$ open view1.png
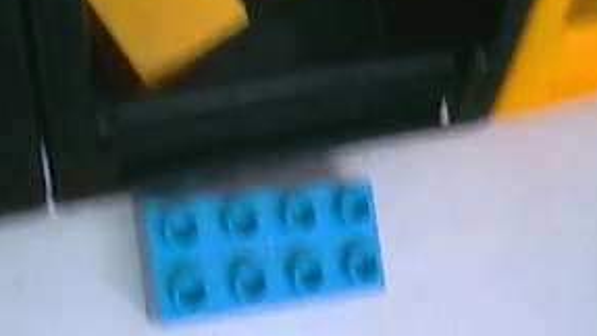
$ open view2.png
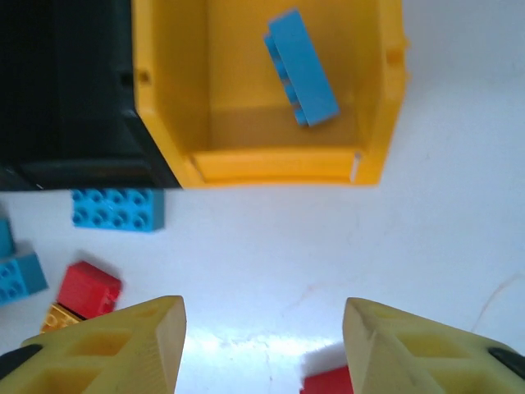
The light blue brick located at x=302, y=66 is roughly 2.5 centimetres across.
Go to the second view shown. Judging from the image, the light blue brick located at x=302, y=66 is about 6.5 centimetres long.
